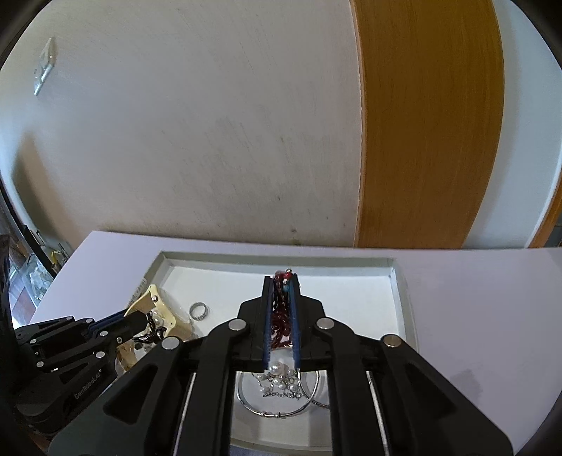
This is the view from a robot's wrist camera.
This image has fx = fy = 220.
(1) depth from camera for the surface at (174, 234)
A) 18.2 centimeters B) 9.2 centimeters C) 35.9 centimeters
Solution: C
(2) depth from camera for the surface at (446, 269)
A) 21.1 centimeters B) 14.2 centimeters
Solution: A
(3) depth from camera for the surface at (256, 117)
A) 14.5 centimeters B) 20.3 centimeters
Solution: B
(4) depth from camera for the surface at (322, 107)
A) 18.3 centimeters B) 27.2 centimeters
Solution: A
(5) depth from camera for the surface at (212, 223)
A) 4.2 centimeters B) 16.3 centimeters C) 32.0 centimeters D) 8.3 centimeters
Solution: C
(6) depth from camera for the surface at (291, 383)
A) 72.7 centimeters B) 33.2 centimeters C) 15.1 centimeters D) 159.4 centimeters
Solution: C
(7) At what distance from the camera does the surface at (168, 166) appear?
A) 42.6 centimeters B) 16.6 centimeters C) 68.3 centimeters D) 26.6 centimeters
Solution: D
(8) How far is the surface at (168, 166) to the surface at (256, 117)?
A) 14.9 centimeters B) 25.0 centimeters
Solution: A
